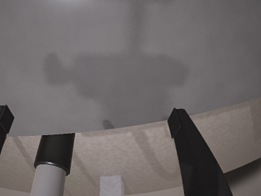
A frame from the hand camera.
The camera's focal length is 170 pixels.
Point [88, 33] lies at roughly 15.8cm from the camera.
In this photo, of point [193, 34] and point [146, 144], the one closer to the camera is point [193, 34].
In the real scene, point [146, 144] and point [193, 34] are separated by 200.7cm, point to point.
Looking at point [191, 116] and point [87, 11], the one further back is point [191, 116].
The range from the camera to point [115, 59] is 18.4cm.
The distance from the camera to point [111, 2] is 13.9cm.
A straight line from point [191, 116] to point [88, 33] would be 180.2cm long.
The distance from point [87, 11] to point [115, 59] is 6.4cm.
